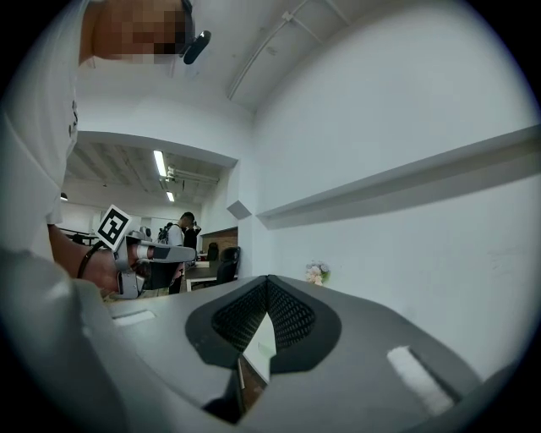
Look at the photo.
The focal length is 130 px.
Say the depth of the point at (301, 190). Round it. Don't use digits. eighty-five centimetres
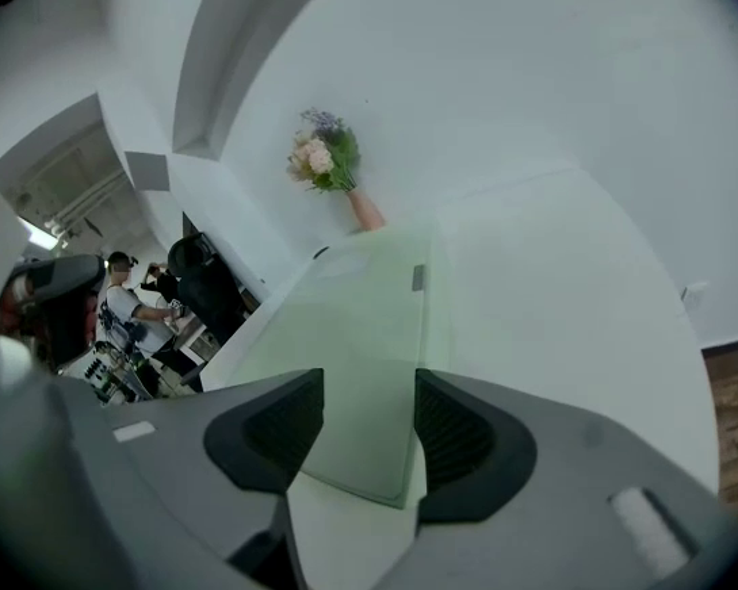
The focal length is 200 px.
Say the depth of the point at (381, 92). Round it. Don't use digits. thirty-one centimetres
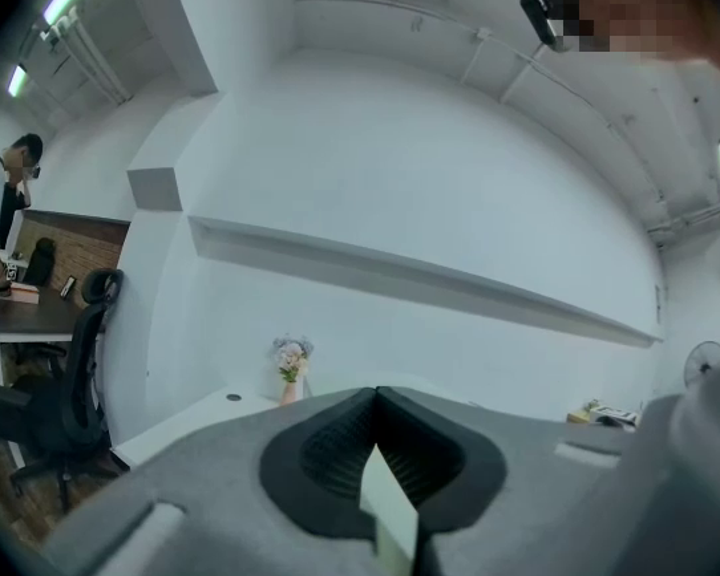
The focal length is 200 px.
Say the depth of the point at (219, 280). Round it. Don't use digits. ninety-two centimetres
